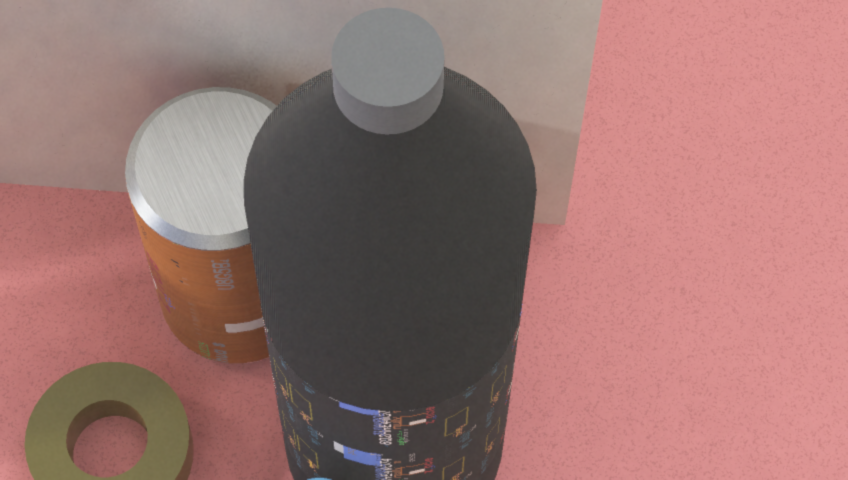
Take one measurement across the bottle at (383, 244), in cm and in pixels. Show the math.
Actual span ≈ 8.2 cm
Opposite edges: (251, 244), (529, 244)
Span in the image = 529 − 251 = 278 px
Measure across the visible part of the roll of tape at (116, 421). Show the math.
Actual span ≈ 6.2 cm
Opposite edges: (29, 421), (187, 421)
Span in the image = 187 − 29 = 158 px
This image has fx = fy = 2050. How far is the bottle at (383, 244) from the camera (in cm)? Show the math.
Depth = focal length × actual span ÷ span in the image = 2050 × 8.2 ÷ 278 = 60.5 cm
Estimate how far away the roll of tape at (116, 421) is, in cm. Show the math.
Depth = focal length × actual span ÷ span in the image = 2050 × 6.2 ÷ 158 = 80.4 cm
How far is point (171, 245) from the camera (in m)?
0.737
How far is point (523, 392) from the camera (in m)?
0.836
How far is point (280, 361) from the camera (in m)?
0.683
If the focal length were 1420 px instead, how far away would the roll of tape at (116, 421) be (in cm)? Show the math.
Depth = focal length × actual span ÷ span in the image = 1420 × 6.2 ÷ 158 = 55.7 cm
